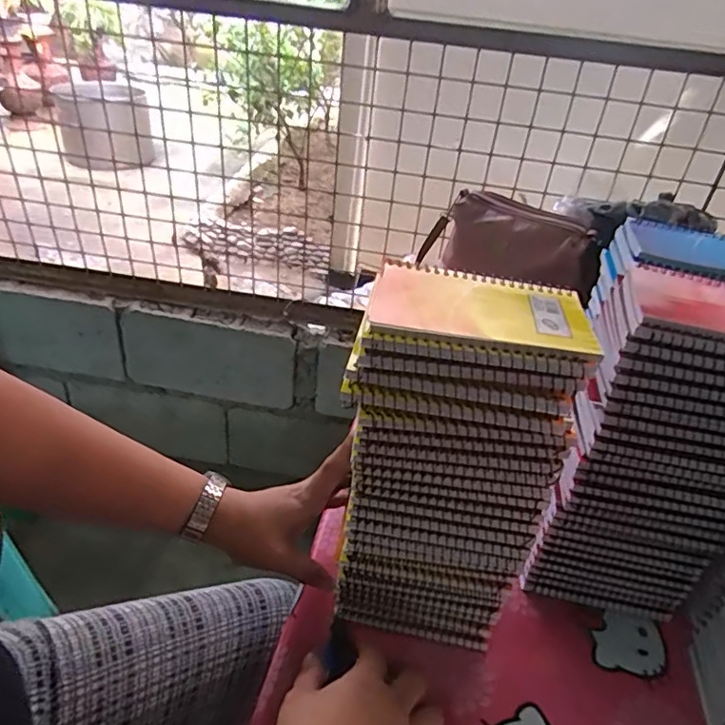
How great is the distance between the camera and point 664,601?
48.6cm

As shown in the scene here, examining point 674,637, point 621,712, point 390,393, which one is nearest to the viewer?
point 390,393

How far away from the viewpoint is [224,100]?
97.8cm

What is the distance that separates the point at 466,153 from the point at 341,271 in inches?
13.44

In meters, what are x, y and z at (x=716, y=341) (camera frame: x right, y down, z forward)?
(0.224, -0.014, 0.347)

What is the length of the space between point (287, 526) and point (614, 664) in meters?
0.30

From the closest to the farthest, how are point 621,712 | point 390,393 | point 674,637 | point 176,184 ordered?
point 390,393 < point 621,712 < point 674,637 < point 176,184

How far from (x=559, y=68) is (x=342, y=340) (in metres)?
0.65

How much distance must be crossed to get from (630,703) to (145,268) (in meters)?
1.13

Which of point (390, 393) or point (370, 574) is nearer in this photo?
point (390, 393)

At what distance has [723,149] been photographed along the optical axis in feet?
3.04

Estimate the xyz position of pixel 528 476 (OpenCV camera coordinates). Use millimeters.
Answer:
(105, 72, 347)

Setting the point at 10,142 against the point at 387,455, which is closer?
the point at 387,455

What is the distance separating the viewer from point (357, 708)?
34.2 cm

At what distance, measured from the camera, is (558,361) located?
1.008 feet

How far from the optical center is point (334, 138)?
99.5 centimetres

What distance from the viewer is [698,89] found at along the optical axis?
0.89m

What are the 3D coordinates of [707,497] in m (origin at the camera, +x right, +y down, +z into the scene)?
(0.260, 0.101, 0.413)

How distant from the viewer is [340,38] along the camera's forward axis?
0.89 metres

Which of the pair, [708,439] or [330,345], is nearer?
[708,439]

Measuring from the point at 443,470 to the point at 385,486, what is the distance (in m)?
0.04

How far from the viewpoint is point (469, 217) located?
938 millimetres

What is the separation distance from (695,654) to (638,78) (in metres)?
0.83
